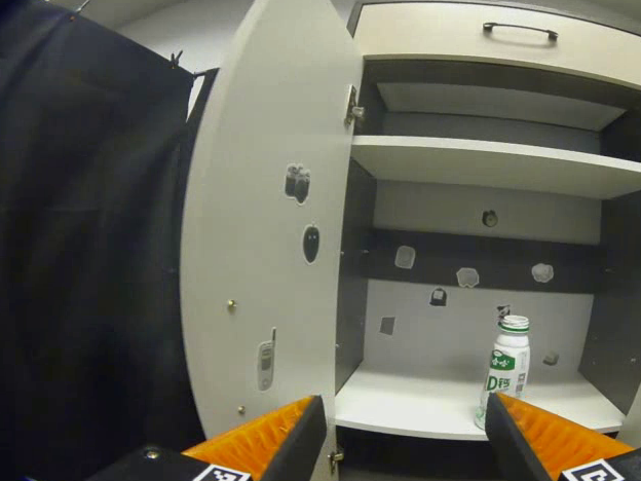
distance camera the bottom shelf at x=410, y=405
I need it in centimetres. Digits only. 46.2
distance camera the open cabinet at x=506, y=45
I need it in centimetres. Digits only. 34.8
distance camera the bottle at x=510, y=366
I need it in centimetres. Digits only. 33.7
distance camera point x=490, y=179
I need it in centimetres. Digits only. 53.1
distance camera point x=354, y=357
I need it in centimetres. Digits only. 60.9
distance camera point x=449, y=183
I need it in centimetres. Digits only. 62.3
